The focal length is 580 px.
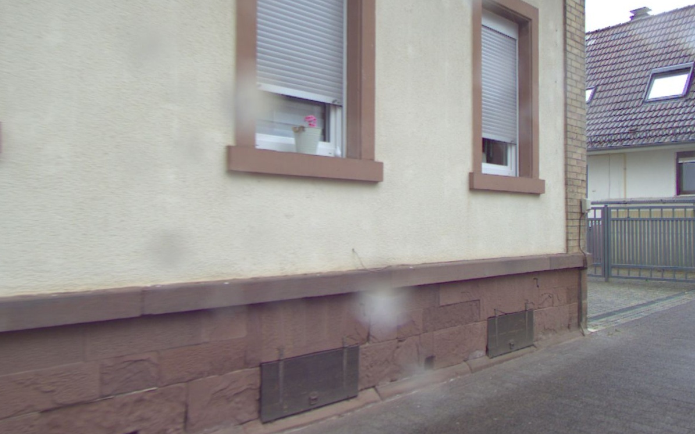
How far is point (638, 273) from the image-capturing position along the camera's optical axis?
15.0 m

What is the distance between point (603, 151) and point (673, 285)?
24.2 ft

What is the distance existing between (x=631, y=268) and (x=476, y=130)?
12.7m

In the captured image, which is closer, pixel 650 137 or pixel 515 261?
pixel 515 261

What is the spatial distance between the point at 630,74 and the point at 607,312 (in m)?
13.9

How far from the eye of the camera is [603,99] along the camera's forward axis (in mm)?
20164

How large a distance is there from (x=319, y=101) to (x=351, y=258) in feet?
4.10

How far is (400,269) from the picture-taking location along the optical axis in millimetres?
4746

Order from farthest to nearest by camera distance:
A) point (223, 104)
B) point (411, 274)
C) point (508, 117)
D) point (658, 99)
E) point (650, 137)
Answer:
point (658, 99) → point (650, 137) → point (508, 117) → point (411, 274) → point (223, 104)

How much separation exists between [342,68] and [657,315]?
665 centimetres

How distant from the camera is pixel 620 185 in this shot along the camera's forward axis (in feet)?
61.3

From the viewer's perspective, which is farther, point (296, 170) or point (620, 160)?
point (620, 160)

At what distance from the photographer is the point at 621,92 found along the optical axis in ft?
65.3

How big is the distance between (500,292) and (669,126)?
46.3 feet

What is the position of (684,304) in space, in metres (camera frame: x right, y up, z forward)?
(5.54, -1.38, 9.93)

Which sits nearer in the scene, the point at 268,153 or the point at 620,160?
the point at 268,153

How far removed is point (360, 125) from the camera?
459cm

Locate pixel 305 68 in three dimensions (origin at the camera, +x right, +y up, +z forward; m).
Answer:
(-0.33, 1.08, 4.34)

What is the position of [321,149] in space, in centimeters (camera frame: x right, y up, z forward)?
(-21, 52, 455)

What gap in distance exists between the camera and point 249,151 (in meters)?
3.74

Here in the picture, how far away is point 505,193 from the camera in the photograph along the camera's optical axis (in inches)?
241

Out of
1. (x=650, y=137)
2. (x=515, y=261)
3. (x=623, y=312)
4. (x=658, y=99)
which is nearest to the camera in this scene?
(x=515, y=261)

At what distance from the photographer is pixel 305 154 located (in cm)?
408
